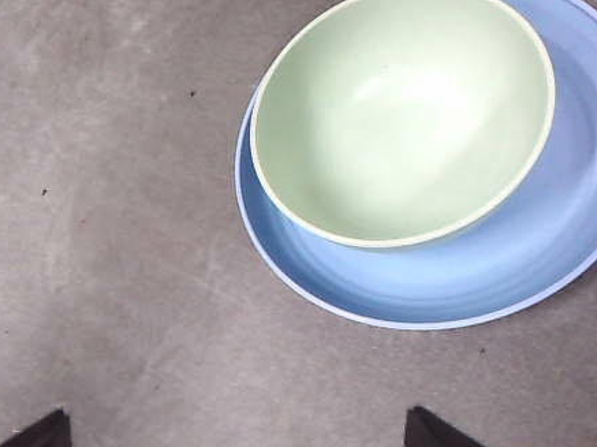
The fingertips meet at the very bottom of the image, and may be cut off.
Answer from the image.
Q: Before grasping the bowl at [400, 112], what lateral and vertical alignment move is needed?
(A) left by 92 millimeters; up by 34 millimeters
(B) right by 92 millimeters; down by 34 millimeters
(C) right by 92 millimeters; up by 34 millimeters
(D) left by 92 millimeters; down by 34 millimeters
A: (C)
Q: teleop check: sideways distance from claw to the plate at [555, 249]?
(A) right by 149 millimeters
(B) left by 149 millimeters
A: (A)
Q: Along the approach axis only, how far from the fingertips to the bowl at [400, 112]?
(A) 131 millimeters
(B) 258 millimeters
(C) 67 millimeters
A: (B)
